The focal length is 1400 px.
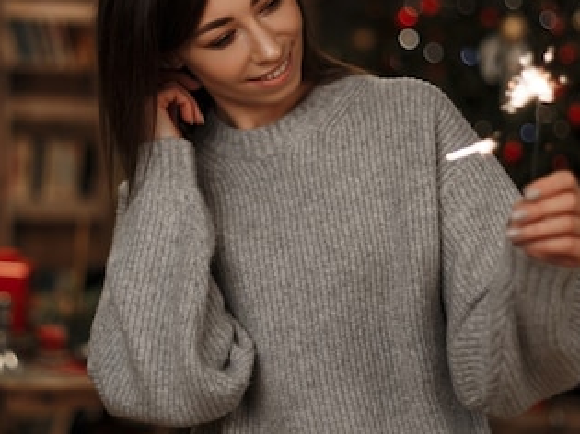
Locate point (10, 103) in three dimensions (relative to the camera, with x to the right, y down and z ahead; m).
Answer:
(-1.08, -0.44, 5.36)

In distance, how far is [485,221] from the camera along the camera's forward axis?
1353 mm

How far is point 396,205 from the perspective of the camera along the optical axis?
1.38 meters

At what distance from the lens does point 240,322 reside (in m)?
1.42

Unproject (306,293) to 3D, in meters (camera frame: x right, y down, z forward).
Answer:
(0.02, 0.08, 1.38)

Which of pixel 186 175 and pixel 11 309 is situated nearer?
pixel 186 175

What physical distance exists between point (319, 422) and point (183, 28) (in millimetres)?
413

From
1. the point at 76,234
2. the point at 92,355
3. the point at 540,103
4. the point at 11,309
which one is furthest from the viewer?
the point at 76,234

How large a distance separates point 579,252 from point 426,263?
0.69ft

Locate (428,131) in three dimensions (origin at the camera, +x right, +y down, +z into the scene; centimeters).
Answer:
(14, -9, 141)

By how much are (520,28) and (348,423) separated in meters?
2.83

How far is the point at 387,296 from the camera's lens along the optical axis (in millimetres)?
1364

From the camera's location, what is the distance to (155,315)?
1.37 metres

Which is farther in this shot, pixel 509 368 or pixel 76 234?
pixel 76 234

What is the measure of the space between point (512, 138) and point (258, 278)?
8.67 feet

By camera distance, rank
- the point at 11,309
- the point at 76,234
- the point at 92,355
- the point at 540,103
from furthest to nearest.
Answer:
the point at 76,234
the point at 11,309
the point at 92,355
the point at 540,103

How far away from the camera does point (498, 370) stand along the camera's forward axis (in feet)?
4.24

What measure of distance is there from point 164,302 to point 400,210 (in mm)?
249

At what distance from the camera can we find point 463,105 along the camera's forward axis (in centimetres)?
421

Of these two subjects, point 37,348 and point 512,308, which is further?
point 37,348

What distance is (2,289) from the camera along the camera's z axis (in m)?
3.33

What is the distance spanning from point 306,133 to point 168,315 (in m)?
0.24

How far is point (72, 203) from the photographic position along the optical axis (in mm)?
5499
